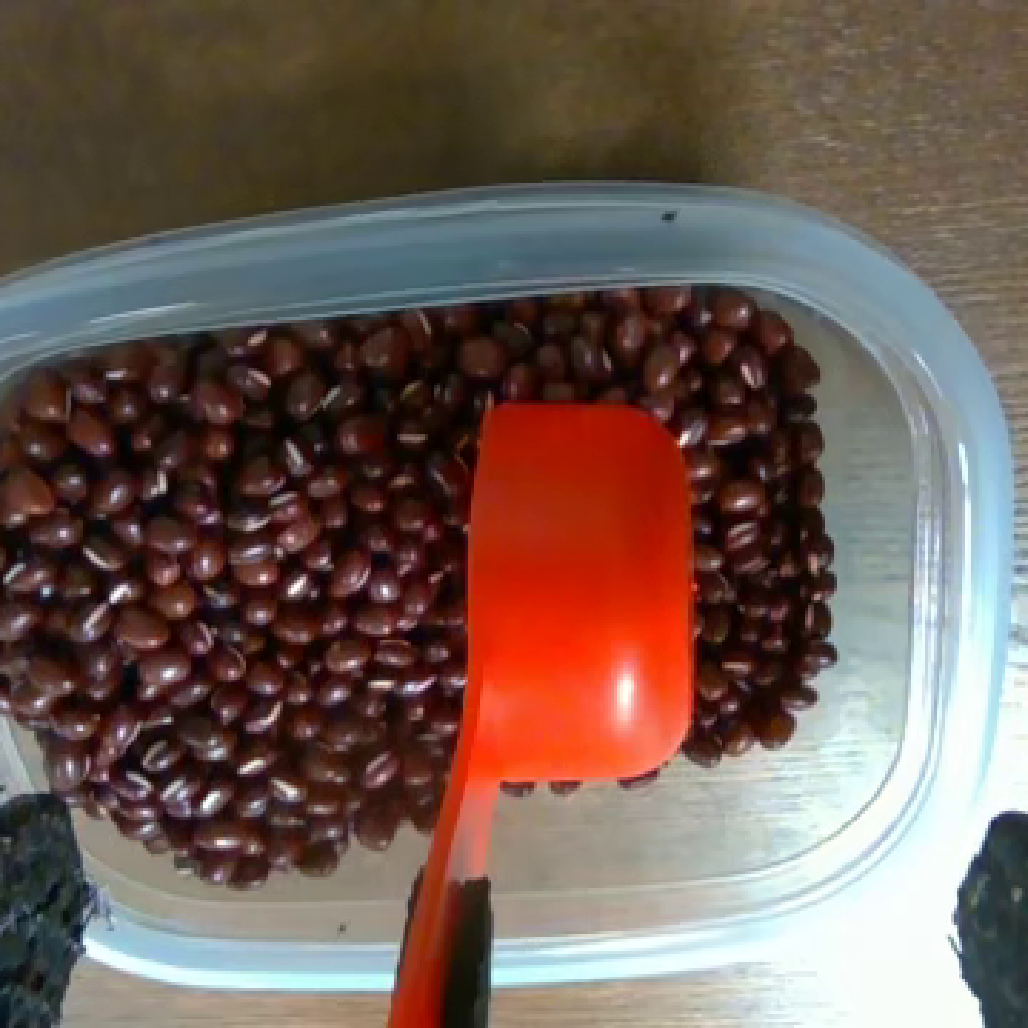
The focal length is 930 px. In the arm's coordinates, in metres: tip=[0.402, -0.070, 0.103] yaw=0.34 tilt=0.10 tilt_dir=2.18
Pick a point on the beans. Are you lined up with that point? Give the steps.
Beans: at (201, 629)
Spot straight below the gripper: (541, 691)
Gap right in the picture ≈ -0.054 m
Gap up in the picture ≈ -0.001 m
Picture right, in the arm's axes = (cos(yaw), sin(yaw)) = (cos(0.34), sin(0.34)) = (0.943, 0.333)
Picture up, in the arm's axes = (-sin(yaw), cos(yaw)) = (-0.333, 0.943)
Move = gap right × picture right + gap up × picture up = -0.054 × (0.943, 0.333) + (-0.001) × (-0.333, 0.943) = (-0.051, -0.019) m
Target = tip + move = (0.402, -0.070) + (-0.051, -0.019) = (0.351, -0.089) m
Distance to move = √((-0.051)² + (-0.019)²) = 0.054 m
Lined up (within 0.02 m)? 0.054 ≥ 0.02, so no
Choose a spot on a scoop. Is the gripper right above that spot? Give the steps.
Scoop: at (572, 598)
Spot straight below the gripper: (541, 691)
Gap right in the picture ≈ 0.004 m
Gap up in the picture ≈ 0.014 m
Picture right, in the arm's axes = (cos(yaw), sin(yaw)) = (cos(0.34), sin(0.34)) = (0.943, 0.333)
Picture up, in the arm's axes = (-sin(yaw), cos(yaw)) = (-0.333, 0.943)
Move = gap right × picture right + gap up × picture up = 0.004 × (0.943, 0.333) + 0.014 × (-0.333, 0.943) = (-0.001, 0.015) m
Target = tip + move = (0.402, -0.070) + (-0.001, 0.015) = (0.401, -0.055) m
Distance to move = √((-0.001)² + 0.015²) = 0.015 m
Lined up (within 0.02 m)? 0.015 < 0.02, so yes
